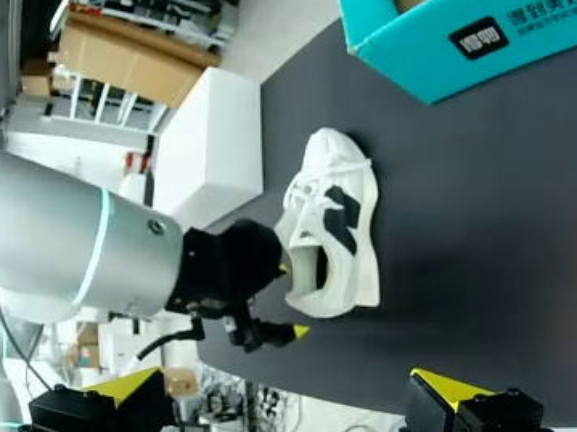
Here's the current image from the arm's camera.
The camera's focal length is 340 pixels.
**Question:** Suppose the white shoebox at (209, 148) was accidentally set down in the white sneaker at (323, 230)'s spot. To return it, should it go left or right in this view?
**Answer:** Left

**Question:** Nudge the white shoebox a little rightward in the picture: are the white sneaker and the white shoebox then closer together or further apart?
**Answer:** Closer together

